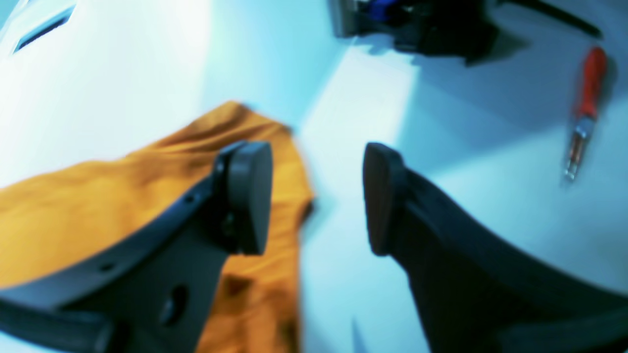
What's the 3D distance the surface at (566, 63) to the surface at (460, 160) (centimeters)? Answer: 13.4
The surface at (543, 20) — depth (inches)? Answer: 9.9
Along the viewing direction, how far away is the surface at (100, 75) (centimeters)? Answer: 35.7
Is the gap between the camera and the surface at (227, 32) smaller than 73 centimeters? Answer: yes
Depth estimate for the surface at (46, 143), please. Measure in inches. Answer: 13.3
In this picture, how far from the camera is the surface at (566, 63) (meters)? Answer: 0.236
